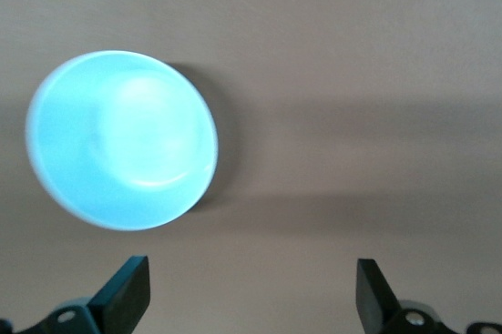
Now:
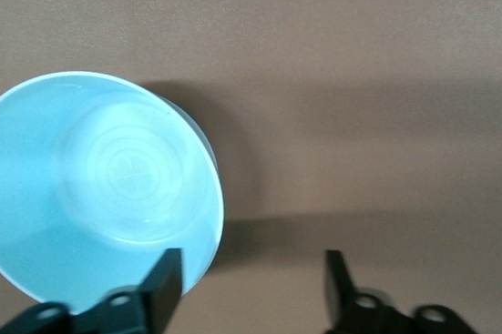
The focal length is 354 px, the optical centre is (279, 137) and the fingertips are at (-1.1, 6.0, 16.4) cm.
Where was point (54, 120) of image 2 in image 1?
[95, 86]
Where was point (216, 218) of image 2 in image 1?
[206, 172]
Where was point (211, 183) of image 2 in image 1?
[204, 141]
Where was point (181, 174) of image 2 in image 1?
[183, 134]
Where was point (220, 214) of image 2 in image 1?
[210, 170]
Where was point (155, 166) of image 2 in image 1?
[165, 126]
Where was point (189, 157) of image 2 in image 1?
[190, 122]
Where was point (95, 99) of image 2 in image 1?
[126, 73]
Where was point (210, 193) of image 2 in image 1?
[203, 148]
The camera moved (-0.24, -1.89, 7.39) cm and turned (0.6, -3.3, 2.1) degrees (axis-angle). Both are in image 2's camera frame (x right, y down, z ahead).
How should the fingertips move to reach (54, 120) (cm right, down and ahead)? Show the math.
Match in image 1: (95, 86)
Lens distortion: small
With the camera's turn undone = (95, 86) rotated by (-0.6, 3.3, -2.1) degrees = (119, 97)
Parallax in x = 119 - 54 = 65 px
Pixels from centre = 119 - 279 = -160 px
Depth = (focal length · move right - pixels from centre · move ahead) / parallax = (354 · (-0.24) - (-160) · 7.39) / 65 = (-84.96 - (-1182.4)) / 65 = 1097.44 / 65 = 16.9 cm
Right of the camera ≈ -10.9 cm
Down from the camera ≈ -0.8 cm
From the fingertips = (right, down, depth) - fingertips = (-10.9, -0.8, 16.9) - (-1.1, 6.0, 16.4) = (-9.8, -6.8, 0.5) cm
Between the fingers? no
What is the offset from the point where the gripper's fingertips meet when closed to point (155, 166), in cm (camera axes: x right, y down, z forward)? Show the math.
Match in image 1: (165, 126)
Lens distortion: small
With the camera's turn undone = (165, 126) rotated by (-0.6, 3.3, -2.1) degrees = (187, 134)
Parallax in x = 187 - 155 = 32 px
Pixels from centre = 187 - 279 = -92 px
Depth = (focal length · move right - pixels from centre · move ahead) / parallax = (354 · (-0.24) - (-92) · 7.39) / 32 = (-84.96 - (-679.88)) / 32 = 594.92 / 32 = 18.6 cm
Right of the camera = (x - centre x) · depth / focal length = (155 - 279) · 18.6 / 354 = -6.5 cm
Down from the camera = (y - centre y) · depth / focal length = (166 - 137) · 18.6 / 354 = 1.5 cm
From the fingertips = (right, down, depth) - fingertips = (-6.5, 1.5, 18.6) - (-1.1, 6.0, 16.4) = (-5.4, -4.5, 2.2) cm
Between the fingers? no
